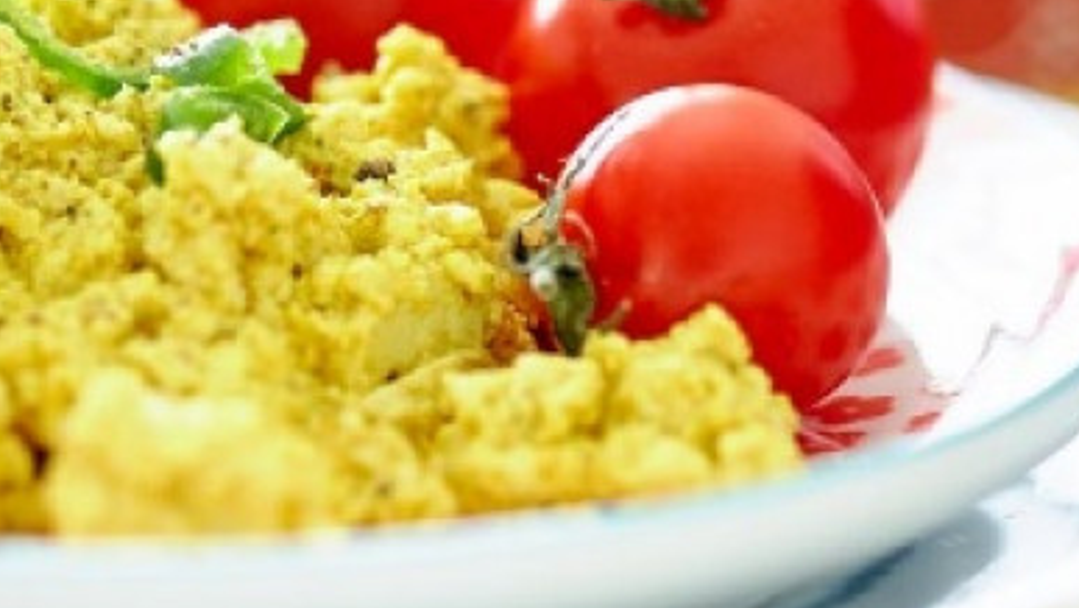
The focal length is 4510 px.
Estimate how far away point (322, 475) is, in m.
0.356
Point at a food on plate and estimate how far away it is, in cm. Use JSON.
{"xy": [18, 277], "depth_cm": 37.7}
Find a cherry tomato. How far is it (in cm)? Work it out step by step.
Location: (729, 15)
Edge pixels: (528, 9), (924, 20)
Apparent size = sqrt((924 - 528)^2 + (20 - 9)^2) = 396 px
True size ≈ 3.9 cm
Distance from the camera = focal length * true size / apparent size = 4510 * 3.9 / 396 = 44.4 cm
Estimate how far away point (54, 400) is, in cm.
36.0
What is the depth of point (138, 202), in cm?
38.1
